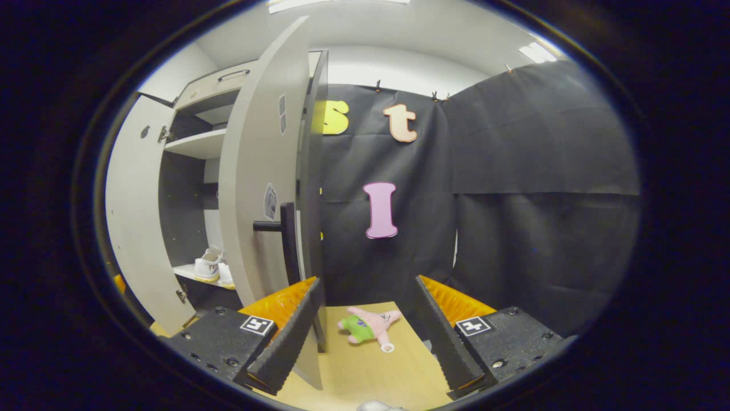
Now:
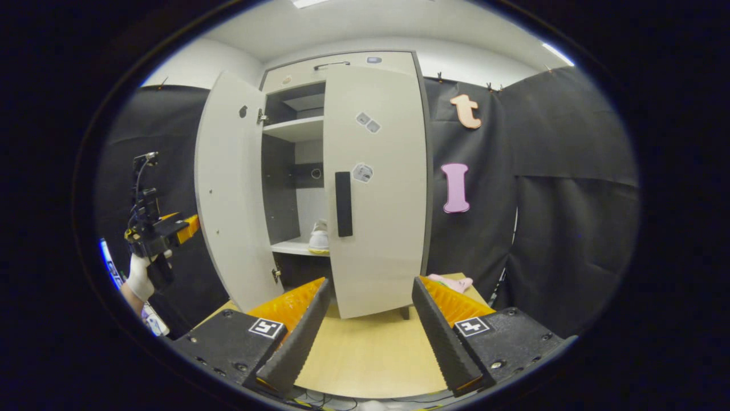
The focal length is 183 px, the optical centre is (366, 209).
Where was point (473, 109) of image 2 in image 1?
[409, 121]
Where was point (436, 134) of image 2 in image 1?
[361, 149]
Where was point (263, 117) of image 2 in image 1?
[167, 135]
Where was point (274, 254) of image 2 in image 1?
[176, 276]
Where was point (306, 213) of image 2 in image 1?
[211, 236]
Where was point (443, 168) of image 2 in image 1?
[366, 188]
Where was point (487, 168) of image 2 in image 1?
[421, 186]
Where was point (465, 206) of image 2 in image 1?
[393, 231]
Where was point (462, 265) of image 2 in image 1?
[393, 293]
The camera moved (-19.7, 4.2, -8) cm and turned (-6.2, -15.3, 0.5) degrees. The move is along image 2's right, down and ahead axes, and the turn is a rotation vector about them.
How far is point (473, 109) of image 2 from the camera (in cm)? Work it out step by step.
In image 1: (409, 121)
Lens distortion: too large to triangulate
Depth by eye ≈ 81.8 cm
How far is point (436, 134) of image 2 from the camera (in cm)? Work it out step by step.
In image 1: (361, 149)
Lens distortion: too large to triangulate
Depth by eye ≈ 91.1 cm
